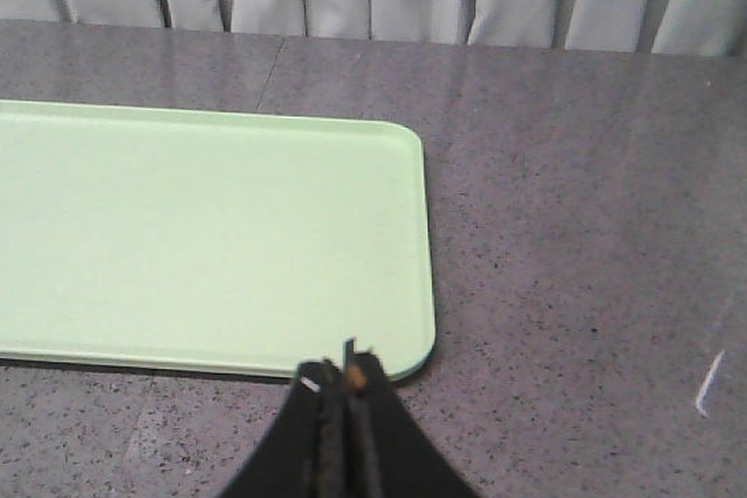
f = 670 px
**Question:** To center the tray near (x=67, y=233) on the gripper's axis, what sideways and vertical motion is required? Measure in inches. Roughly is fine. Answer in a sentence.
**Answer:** The gripper should go 7 in to the left and 3 in down.

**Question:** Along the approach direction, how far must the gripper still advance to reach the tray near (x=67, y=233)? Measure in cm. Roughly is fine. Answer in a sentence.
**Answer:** Along the tool axis, the tray near (x=67, y=233) sits beyond the tool tip by 30 cm.

